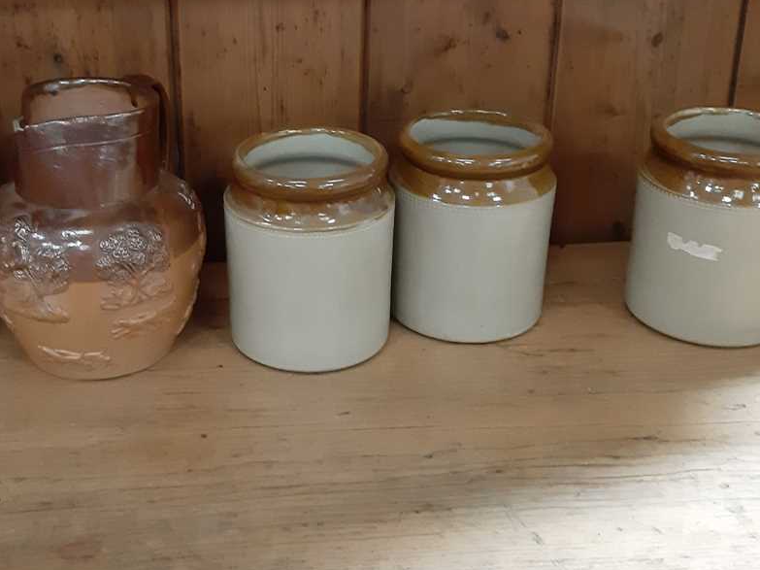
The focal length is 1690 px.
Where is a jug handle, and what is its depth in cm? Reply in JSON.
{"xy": [164, 121], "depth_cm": 140.2}
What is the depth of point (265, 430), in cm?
131.9
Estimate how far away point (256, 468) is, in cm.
127.3
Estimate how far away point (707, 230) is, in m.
1.374
